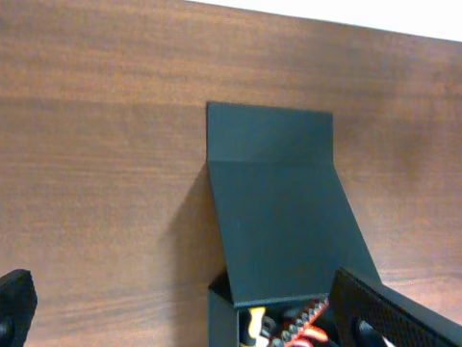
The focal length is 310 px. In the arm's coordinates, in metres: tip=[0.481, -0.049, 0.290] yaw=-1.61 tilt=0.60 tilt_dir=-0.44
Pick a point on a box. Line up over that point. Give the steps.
Box: at (292, 237)
Spot straight below the gripper: (120, 223)
Gap right in the image ≈ 0.207 m
Gap up in the image ≈ -0.016 m
Image right, in the arm's axes = (cos(yaw), sin(yaw)) = (cos(-1.61), sin(-1.61)) = (-0.039, -0.999)
Image up, in the arm's axes = (-sin(yaw), cos(yaw)) = (0.999, -0.039)
Move = gap right * image right + gap up * image up = 0.207 * (-0.039, -0.999) + (-0.016) * (0.999, -0.039) = (-0.024, -0.206) m
New position = tip + move = (0.481, -0.049) + (-0.024, -0.206) = (0.457, -0.255) m
Length of the move = sqrt((-0.024)^2 + (-0.206)^2) = 0.207 m
Already lined up (within 0.02 m)? 0.207 >= 0.02, so no
